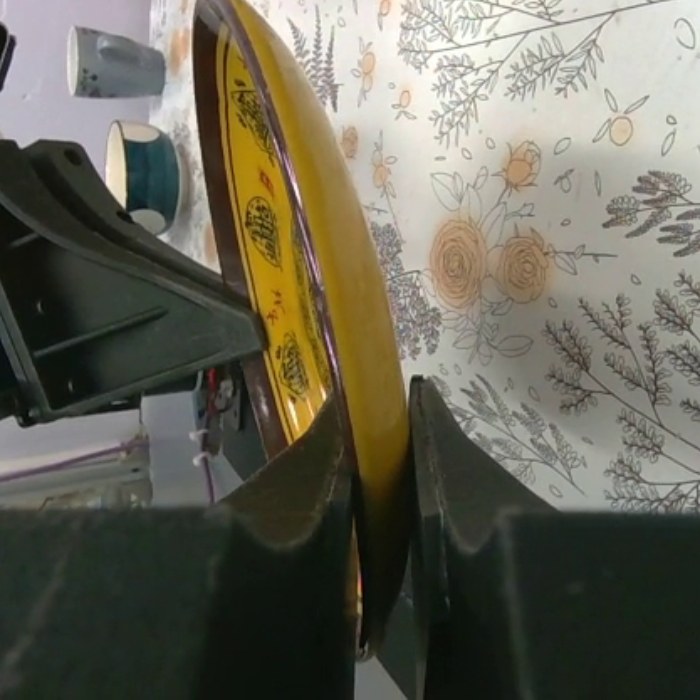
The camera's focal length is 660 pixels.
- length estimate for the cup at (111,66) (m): 0.09
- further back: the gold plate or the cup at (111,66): cup
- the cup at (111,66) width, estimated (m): 0.06
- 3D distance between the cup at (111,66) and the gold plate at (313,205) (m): 0.67
